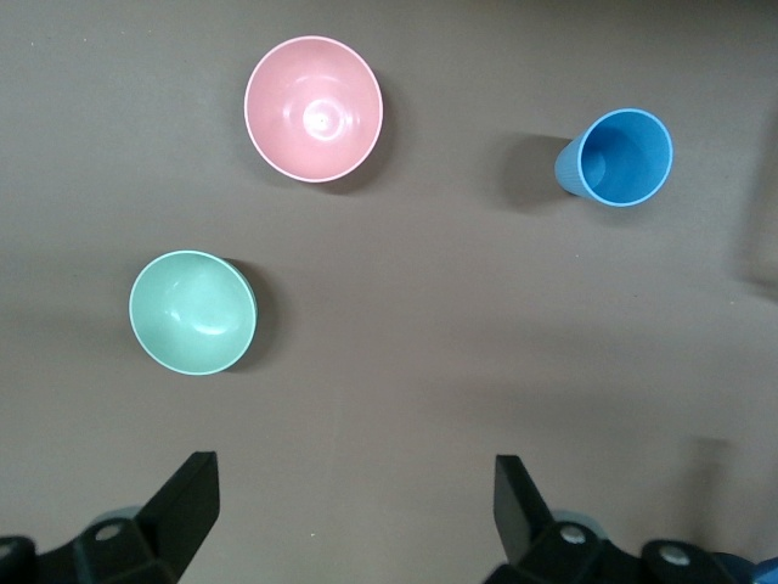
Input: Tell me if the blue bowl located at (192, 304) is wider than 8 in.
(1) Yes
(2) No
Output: 2
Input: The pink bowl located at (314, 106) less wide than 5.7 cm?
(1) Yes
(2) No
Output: 2
